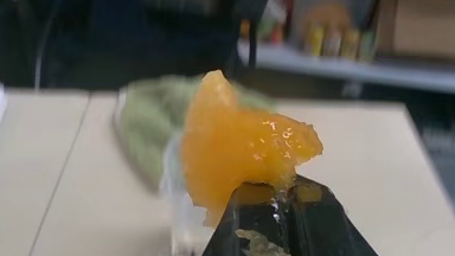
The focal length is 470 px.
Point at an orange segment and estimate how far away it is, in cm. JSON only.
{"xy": [243, 151], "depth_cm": 8.8}
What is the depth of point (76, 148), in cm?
47.5
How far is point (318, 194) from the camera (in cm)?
8.3
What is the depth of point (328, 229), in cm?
7.3
